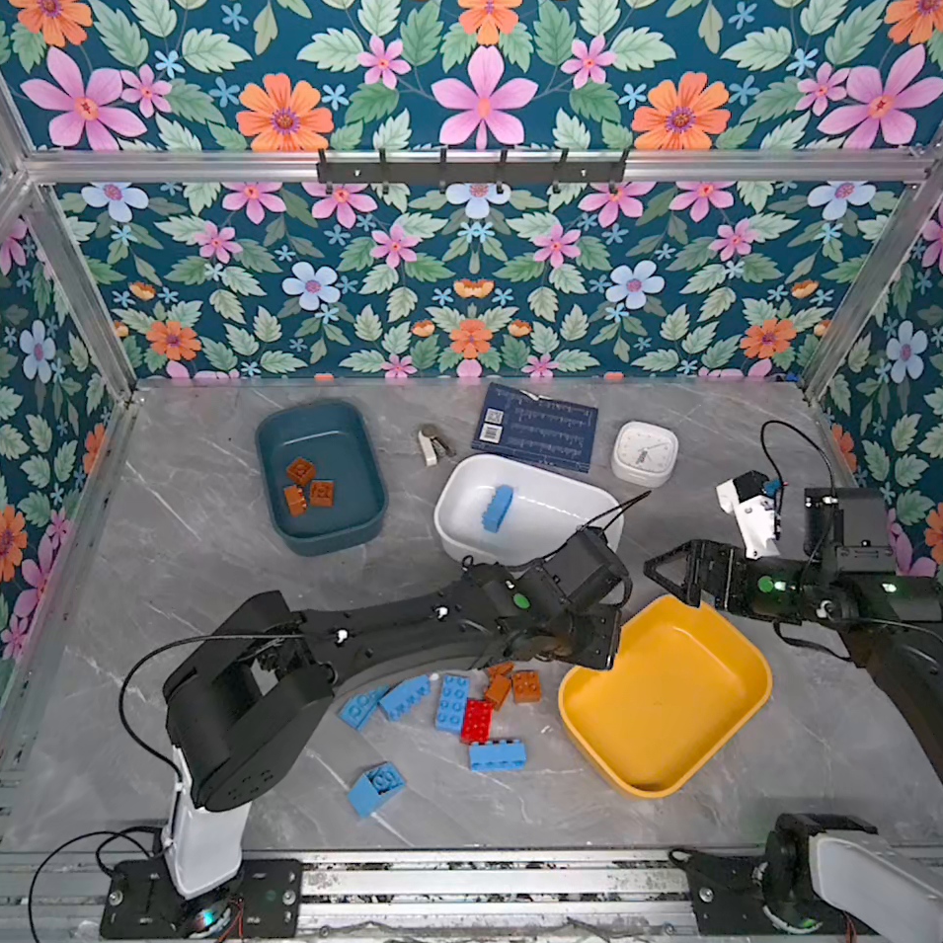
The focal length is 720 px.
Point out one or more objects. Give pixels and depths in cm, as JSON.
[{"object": "small beige metal clip", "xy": [432, 438], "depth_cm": 111.9}, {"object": "teal rectangular bin", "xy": [326, 488], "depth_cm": 106.1}, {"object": "dark blue printed card", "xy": [513, 422], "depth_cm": 114.8}]
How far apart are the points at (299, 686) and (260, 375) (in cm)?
86.2
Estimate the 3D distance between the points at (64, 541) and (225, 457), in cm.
26.4
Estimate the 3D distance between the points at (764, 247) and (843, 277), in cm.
14.9
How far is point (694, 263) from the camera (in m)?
1.084
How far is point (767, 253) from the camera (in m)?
1.077
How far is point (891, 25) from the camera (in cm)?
82.8
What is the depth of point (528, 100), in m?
0.893
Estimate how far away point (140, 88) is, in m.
0.877
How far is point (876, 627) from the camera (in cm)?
55.1
